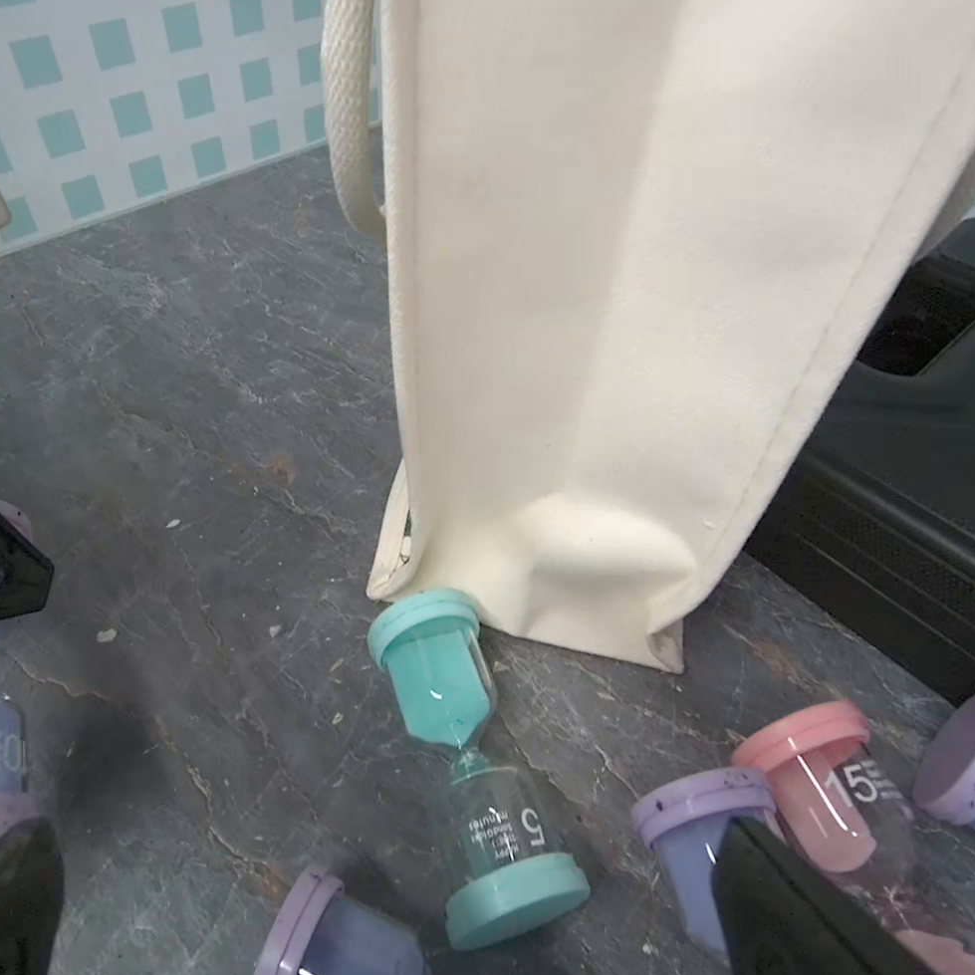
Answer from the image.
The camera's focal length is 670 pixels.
(1) Where is the cream canvas bag at (639,274) vertically relative to where my hand is pointing, in the wrist camera image? In inches, please. Answer in JSON. Positive means up.
Solution: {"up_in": 2.2}
(2) What is the separation between the fingertips and the teal hourglass at (469,773)? In inches, please. Answer in JSON.
Solution: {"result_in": 5.2}
(3) Lateral offset, tool tip to the cream canvas bag at (639,274)? In inches, please. Answer in JSON. Count right as positive.
Solution: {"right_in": 2.6}
(4) What's the distance to the cream canvas bag at (639,274) from the camera position? In inches, please. Answer in JSON.
Solution: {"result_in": 7.2}
